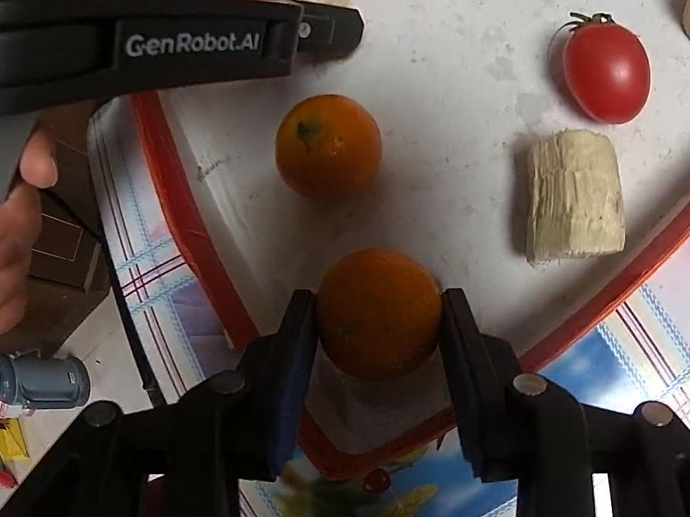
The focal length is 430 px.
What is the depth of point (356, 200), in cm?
14.9
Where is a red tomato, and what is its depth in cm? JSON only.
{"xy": [604, 56], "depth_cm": 11.6}
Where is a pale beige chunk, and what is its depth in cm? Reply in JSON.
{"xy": [577, 218], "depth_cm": 10.5}
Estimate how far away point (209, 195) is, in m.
0.165
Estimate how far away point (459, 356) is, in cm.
9.0
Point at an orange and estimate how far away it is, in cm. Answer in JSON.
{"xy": [378, 301], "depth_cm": 10.9}
